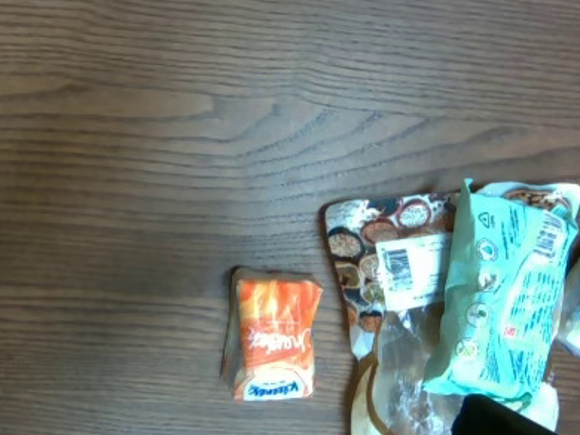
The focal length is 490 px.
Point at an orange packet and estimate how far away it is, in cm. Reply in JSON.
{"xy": [269, 345], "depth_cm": 27.4}
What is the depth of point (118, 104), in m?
0.282
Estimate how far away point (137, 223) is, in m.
0.292
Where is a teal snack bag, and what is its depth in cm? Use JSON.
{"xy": [513, 229], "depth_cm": 26.2}
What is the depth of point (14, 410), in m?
0.304
